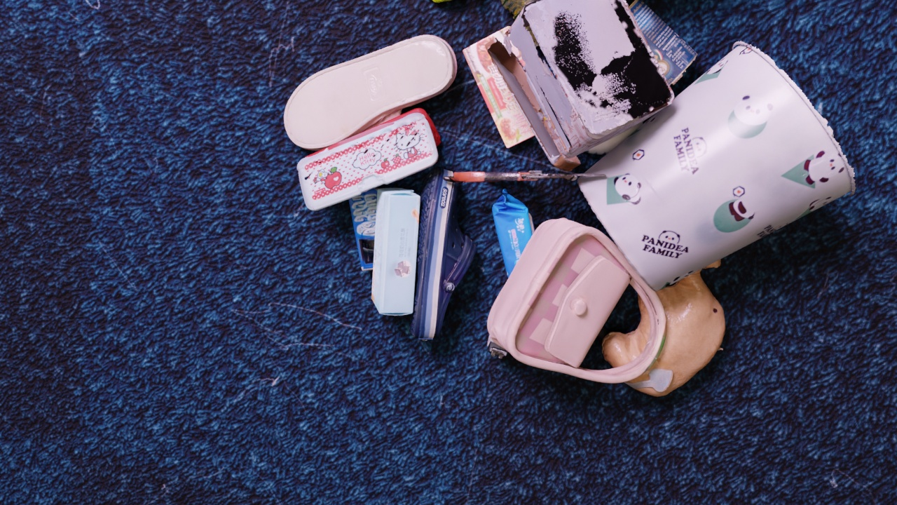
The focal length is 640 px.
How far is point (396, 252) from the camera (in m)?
0.89
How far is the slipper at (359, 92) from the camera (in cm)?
92.2
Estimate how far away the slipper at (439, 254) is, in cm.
92.8
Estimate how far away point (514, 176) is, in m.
0.84
